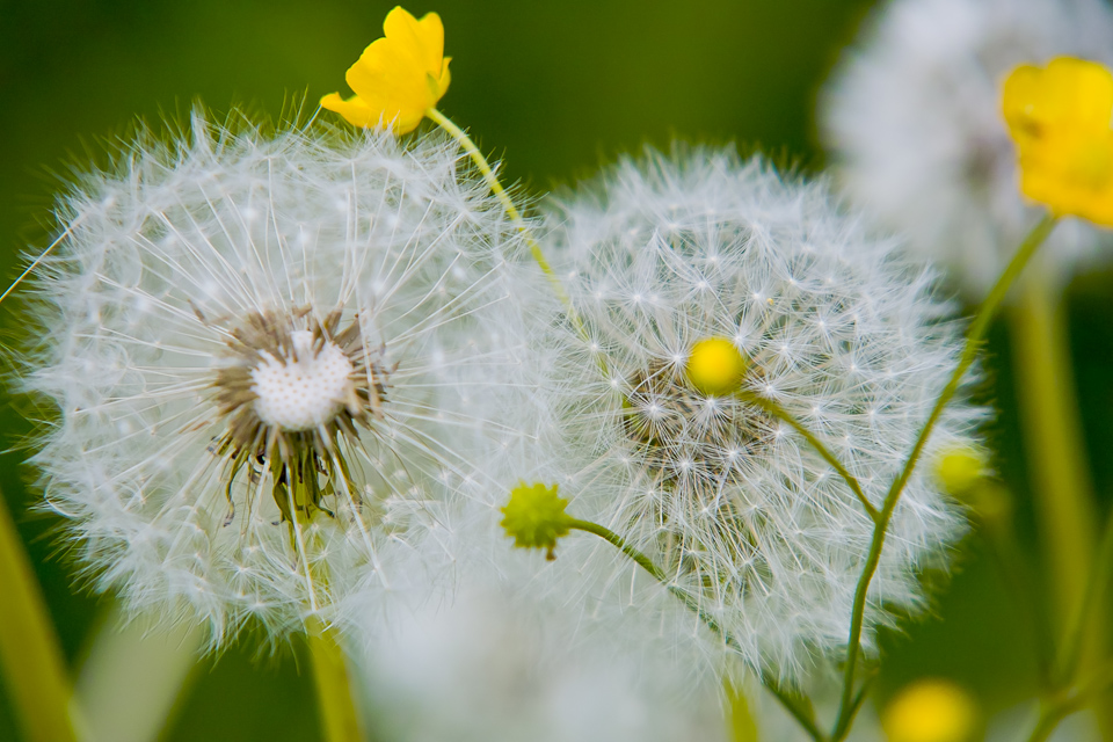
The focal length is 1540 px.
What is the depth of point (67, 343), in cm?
15.5
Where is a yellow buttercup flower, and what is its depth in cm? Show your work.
Position in the image: (397, 74)
Opposite edges: (355, 125), (439, 16)
Size in pixels = sqrt((439 - 355)^2 + (125 - 16)^2) = 138 px
Actual size ≈ 1.3 cm
Distance from the camera = focal length * actual size / size in pixels = 1540 * 1.3 / 138 = 14.5 cm
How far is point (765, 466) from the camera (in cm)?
15.6
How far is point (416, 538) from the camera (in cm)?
15.3
